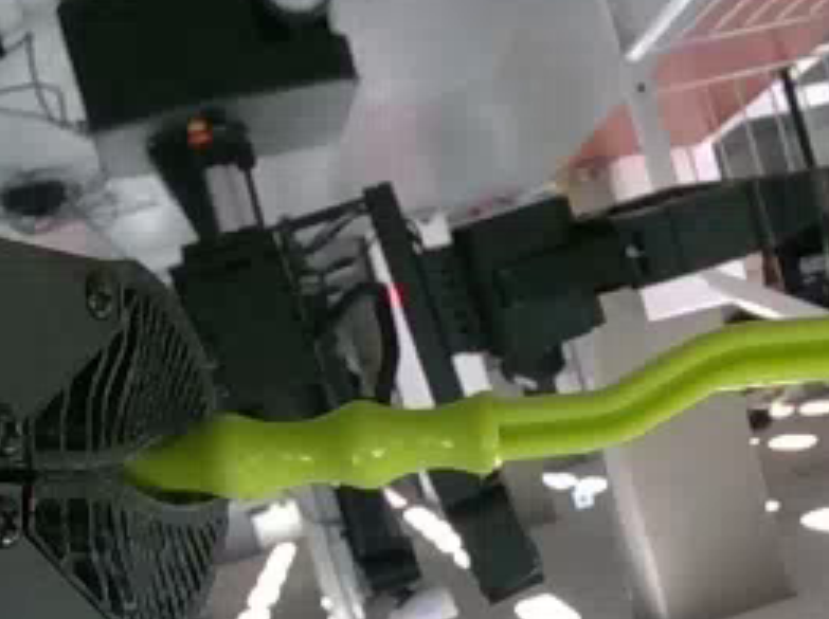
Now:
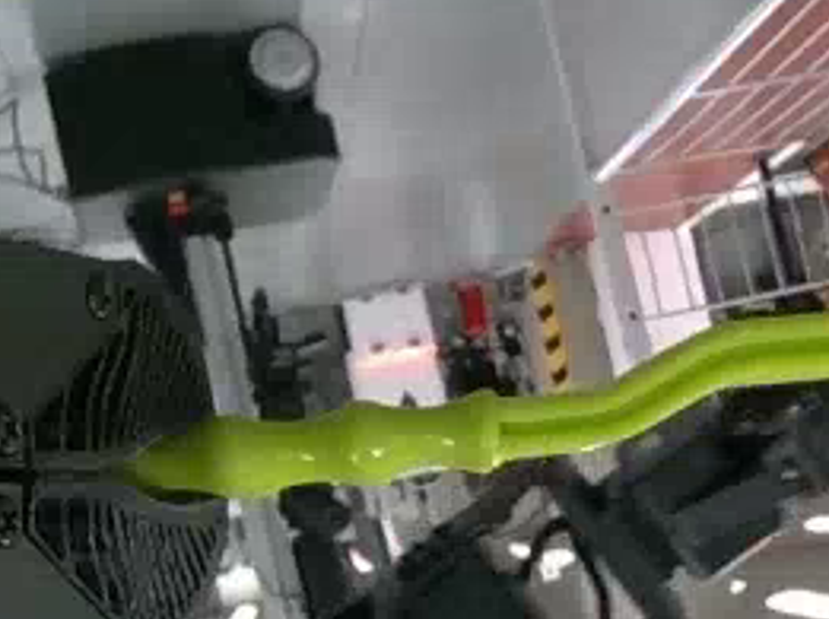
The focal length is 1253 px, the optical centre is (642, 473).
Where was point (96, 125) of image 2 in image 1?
[107, 62]
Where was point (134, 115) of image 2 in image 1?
[150, 44]
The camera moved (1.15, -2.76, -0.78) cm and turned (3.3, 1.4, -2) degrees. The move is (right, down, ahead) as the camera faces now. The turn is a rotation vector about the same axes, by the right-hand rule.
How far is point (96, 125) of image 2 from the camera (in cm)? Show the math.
In image 1: (107, 62)
Lens distortion: small
With the camera's turn undone = (107, 62) rotated by (-3.3, -1.4, 2) degrees = (94, 118)
Shift in y = 118 - 125 = -7 px, too small to triangulate
Estimated depth: about 260.9 cm
